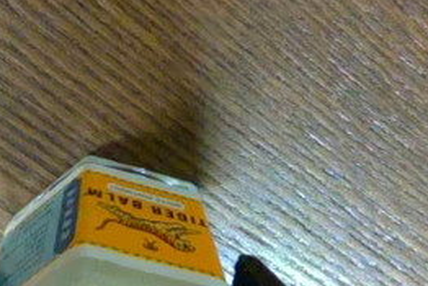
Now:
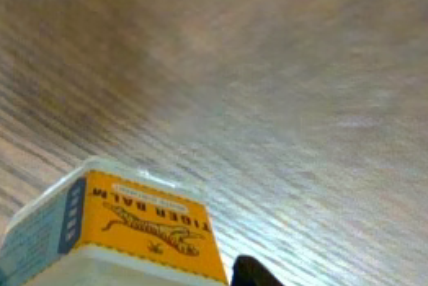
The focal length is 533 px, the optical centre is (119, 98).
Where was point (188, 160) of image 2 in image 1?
[252, 224]
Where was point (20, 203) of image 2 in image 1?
hidden
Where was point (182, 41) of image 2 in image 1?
[254, 83]
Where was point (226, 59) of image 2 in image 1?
[306, 106]
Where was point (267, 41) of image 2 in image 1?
[357, 85]
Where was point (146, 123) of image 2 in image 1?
[205, 180]
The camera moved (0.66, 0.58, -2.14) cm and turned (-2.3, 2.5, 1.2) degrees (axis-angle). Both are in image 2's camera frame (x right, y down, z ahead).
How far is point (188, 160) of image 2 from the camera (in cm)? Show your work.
In image 1: (252, 224)
Lens distortion: small
With the camera's turn undone = (252, 224) rotated by (2.3, -2.5, -1.2) degrees = (229, 198)
Parallax in x = 229 - 188 = 41 px
Pixels from centre = 229 - 119 = 110 px
Depth = (focal length * move right - pixels from centre * move ahead) / parallax = (533 * 0.66 - 110 * (-2.14)) / 41 = (351.78 - (-235.4)) / 41 = 587.18 / 41 = 14.3 cm
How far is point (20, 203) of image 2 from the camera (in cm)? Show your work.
In image 1: hidden, so can't triangulate
Depth by eye: about 13.7 cm
